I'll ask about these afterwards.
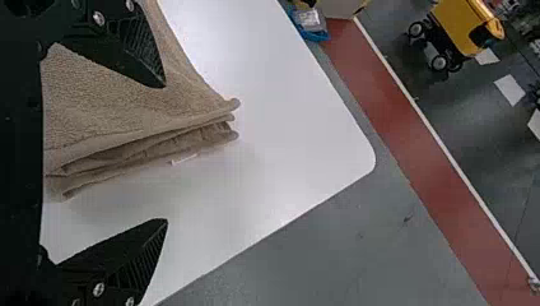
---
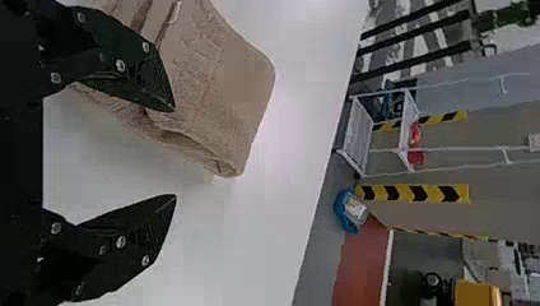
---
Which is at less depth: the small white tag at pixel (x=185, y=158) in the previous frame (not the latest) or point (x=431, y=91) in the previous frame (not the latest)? the small white tag at pixel (x=185, y=158) in the previous frame (not the latest)
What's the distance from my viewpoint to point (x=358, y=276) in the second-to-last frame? 1.373 m
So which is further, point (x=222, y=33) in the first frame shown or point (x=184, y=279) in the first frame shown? point (x=222, y=33) in the first frame shown
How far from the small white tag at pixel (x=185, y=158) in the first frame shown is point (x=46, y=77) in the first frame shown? 0.127 m
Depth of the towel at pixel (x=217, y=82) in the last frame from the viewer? 0.307 m
